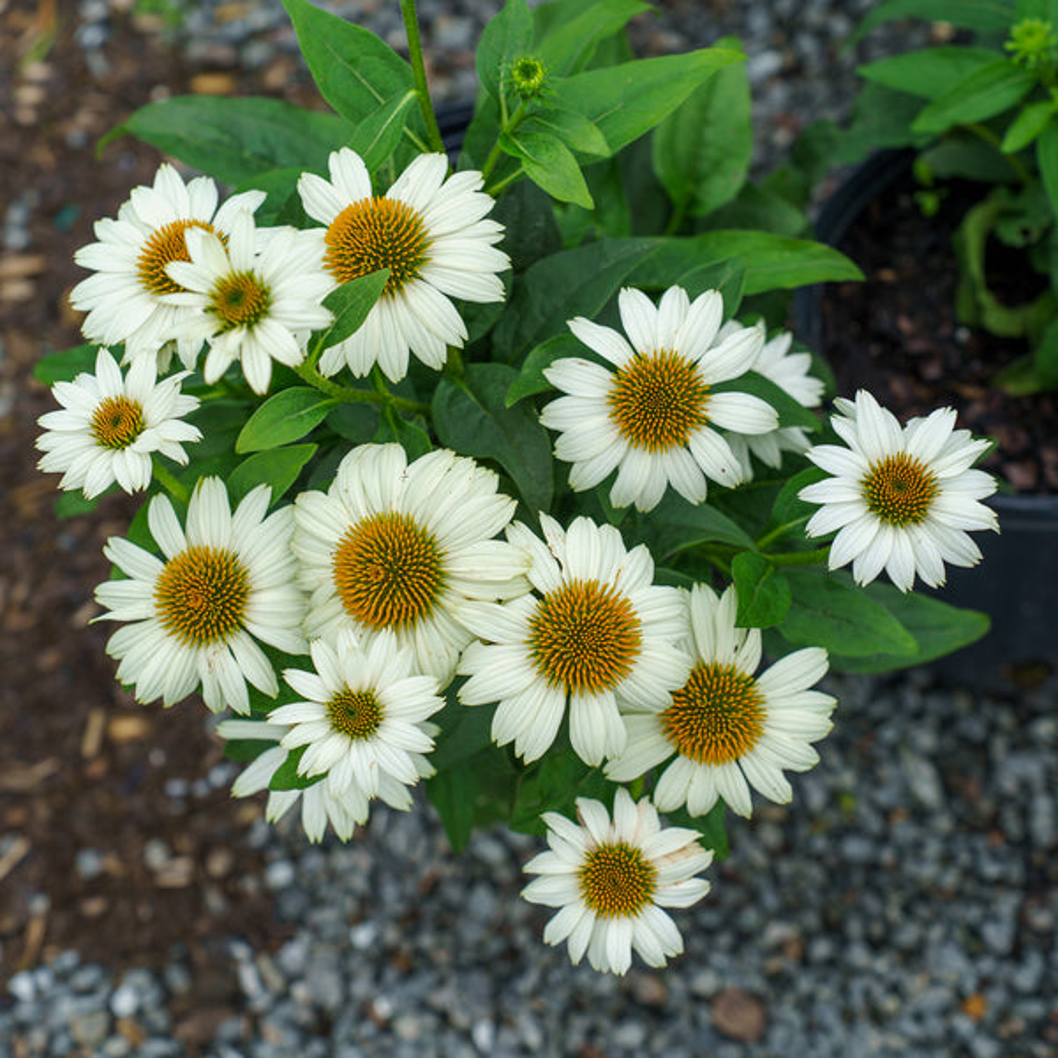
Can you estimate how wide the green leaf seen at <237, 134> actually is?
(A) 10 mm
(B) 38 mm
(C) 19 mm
(B) 38 mm
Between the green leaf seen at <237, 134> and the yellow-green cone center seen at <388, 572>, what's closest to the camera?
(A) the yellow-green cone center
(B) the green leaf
(A) the yellow-green cone center
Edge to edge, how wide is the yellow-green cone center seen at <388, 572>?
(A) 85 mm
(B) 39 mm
(B) 39 mm
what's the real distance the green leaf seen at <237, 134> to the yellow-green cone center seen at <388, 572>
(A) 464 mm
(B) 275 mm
(B) 275 mm
